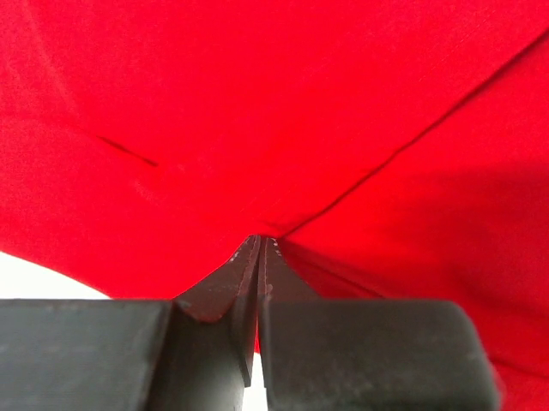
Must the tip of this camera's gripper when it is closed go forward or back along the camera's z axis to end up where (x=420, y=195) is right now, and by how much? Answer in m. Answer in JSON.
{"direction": "back", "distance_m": 0.027}

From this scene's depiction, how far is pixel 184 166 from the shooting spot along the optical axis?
17.7 centimetres

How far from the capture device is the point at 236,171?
15.9cm

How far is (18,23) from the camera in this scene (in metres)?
0.215

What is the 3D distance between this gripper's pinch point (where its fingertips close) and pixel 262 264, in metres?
0.031

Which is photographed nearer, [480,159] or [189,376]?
[189,376]

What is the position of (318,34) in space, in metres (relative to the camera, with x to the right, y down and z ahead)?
(0.017, -0.067, 0.127)

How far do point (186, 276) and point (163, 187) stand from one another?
0.174 ft

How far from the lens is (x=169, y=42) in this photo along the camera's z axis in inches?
6.39

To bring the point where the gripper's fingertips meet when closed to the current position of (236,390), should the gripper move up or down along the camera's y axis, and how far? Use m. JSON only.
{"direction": "down", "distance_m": 0.028}

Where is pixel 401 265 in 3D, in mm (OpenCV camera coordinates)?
(49, 21, 130)

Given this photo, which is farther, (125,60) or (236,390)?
(125,60)

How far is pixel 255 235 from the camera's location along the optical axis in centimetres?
14.8

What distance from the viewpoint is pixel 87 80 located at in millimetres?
197

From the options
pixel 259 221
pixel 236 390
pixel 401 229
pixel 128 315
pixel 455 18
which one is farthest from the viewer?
pixel 259 221

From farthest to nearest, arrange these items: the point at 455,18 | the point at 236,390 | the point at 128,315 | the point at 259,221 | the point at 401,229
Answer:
the point at 259,221 > the point at 401,229 > the point at 455,18 > the point at 236,390 > the point at 128,315

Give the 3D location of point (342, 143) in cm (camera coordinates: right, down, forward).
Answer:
(2.6, -2.6, 13.1)

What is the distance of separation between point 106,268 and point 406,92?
0.218 m

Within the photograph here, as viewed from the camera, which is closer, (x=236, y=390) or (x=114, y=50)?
(x=236, y=390)

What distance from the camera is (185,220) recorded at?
7.26 inches

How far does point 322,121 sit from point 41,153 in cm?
21.5

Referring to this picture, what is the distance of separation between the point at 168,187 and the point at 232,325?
0.128m

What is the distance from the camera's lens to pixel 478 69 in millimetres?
106

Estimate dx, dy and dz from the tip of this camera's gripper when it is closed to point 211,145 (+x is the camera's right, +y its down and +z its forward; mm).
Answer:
(-25, -48, 16)

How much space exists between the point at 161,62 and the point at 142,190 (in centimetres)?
7.3

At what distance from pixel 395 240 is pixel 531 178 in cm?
4.8

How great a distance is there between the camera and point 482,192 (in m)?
0.113
